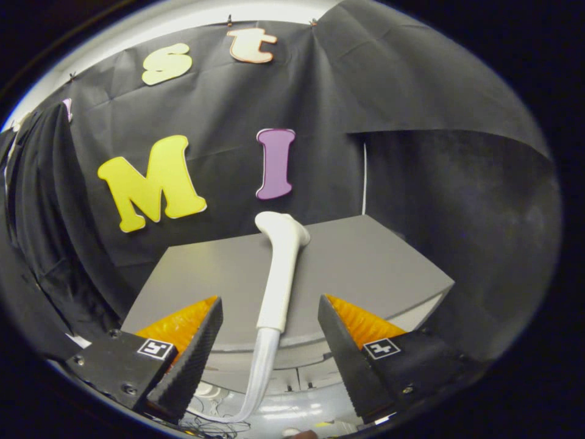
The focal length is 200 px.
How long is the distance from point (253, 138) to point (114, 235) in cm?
70.0

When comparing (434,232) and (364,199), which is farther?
(364,199)

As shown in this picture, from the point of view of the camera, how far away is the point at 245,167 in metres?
0.66

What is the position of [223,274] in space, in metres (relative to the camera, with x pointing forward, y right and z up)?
(0.325, -0.123, -0.113)

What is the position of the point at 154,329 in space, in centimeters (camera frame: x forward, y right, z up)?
(7.3, -7.7, -7.3)

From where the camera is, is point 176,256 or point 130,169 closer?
point 176,256

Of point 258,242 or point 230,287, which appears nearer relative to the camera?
point 230,287

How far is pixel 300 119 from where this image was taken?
24.63 inches

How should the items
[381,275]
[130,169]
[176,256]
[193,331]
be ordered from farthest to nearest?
[130,169], [176,256], [381,275], [193,331]

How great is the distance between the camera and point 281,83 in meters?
0.55

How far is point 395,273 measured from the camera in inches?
10.80

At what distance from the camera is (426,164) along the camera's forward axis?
0.41 m

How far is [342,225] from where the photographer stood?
47.4 centimetres

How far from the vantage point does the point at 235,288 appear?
0.29 m

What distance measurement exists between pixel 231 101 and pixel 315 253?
62.4cm

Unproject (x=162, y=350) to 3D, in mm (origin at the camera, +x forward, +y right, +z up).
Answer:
(52, -56, -69)

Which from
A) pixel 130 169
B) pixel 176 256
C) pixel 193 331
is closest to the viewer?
pixel 193 331

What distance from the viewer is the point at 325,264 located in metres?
0.33

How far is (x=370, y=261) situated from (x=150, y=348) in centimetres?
33.5

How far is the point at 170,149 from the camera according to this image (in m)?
0.53

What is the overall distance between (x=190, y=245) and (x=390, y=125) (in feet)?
2.11

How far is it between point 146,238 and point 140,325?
53.0 centimetres

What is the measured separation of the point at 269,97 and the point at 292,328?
750 millimetres
